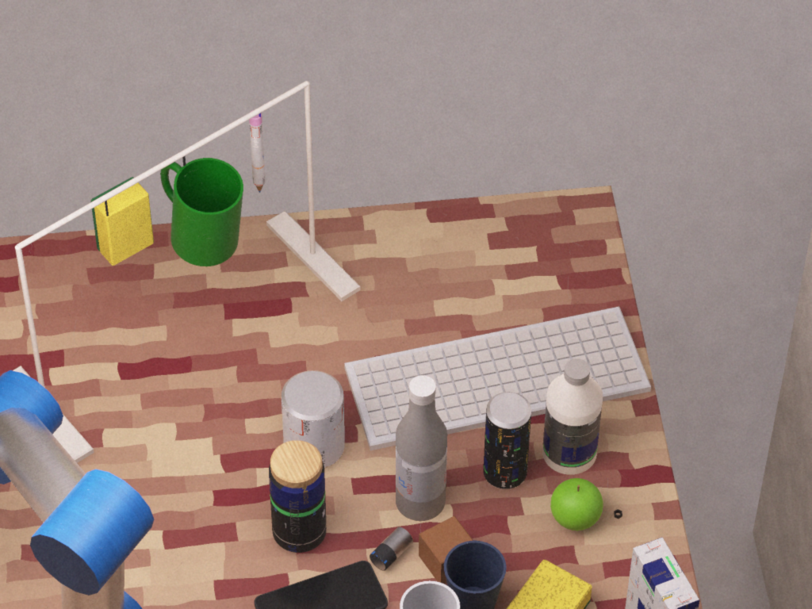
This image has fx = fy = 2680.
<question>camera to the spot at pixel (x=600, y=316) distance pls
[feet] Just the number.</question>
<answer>11.1</answer>
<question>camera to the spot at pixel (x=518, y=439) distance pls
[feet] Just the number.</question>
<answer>10.3</answer>
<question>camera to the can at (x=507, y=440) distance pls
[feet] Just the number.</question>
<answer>10.3</answer>
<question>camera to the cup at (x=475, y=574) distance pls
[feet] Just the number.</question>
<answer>10.3</answer>
